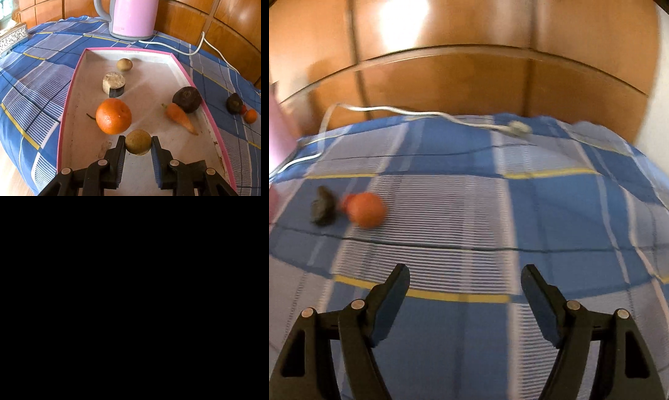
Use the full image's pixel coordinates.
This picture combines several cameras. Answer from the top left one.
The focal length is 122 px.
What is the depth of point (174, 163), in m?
0.073
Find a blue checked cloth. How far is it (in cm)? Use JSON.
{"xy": [39, 80], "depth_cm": 17.8}
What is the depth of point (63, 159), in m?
0.095
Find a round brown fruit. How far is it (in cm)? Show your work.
Position in the image: (138, 141)
Endpoints: (124, 142), (151, 142)
Apparent span = 151 − 124 = 27 px
Physical span ≈ 2.3 cm
Distance = focal length × physical span ÷ apparent span = 122 × 2.3 ÷ 27 = 10.4 cm
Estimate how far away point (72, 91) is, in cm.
14.5
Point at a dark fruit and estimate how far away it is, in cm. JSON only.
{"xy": [234, 103], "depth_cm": 21.3}
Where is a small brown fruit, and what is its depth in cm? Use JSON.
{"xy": [124, 65], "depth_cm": 20.2}
